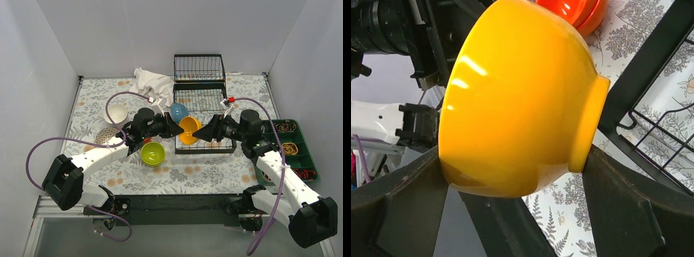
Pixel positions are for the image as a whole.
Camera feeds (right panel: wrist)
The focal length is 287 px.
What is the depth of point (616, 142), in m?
0.314
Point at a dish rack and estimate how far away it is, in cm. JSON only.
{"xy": [650, 57], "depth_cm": 28.6}
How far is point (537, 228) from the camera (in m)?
0.411
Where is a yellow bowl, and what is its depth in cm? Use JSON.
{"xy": [515, 101], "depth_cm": 11.2}
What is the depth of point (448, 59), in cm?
20.3
